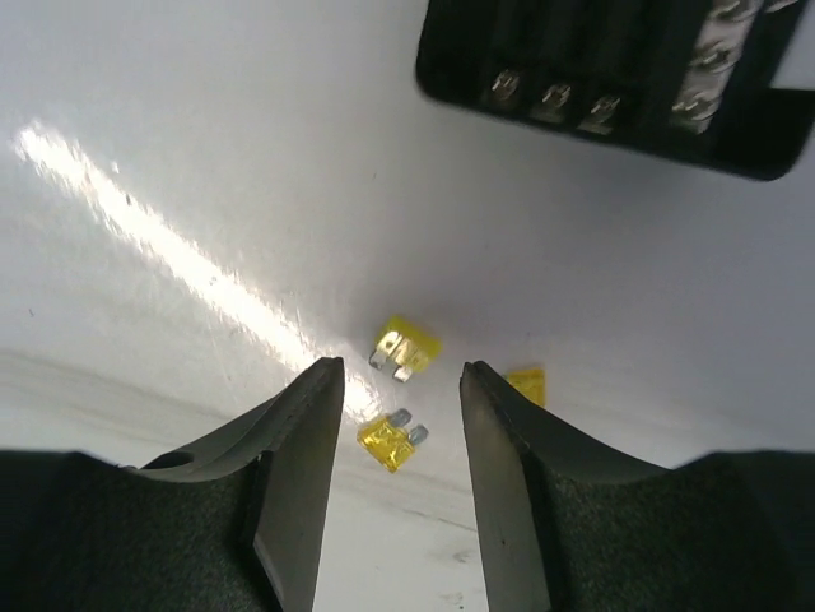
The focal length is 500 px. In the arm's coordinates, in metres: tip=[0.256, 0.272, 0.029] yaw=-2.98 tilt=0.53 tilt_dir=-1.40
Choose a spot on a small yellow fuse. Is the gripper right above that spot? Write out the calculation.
Small yellow fuse: pixel (530, 381)
Going straight down, the gripper lands at: (394, 352)
Error right in the image ≈ 0.045 m
Error up in the image ≈ -0.011 m
Image right, in the arm's axes = (cos(yaw), sin(yaw)) = (cos(-2.98), sin(-2.98)) = (-0.987, -0.161)
Image up, in the arm's axes = (-sin(yaw), cos(yaw)) = (0.161, -0.987)
Move = error right × image right + error up × image up = 0.045 × (-0.987, -0.161) + (-0.011) × (0.161, -0.987) = (-0.046, 0.004) m
Target = tip + move = (0.256, 0.272) + (-0.046, 0.004) = (0.210, 0.276) m
Distance to move = √((-0.046)² + 0.004²) = 0.046 m
Lined up (within 0.02 m)? 0.046 ≥ 0.02, so no
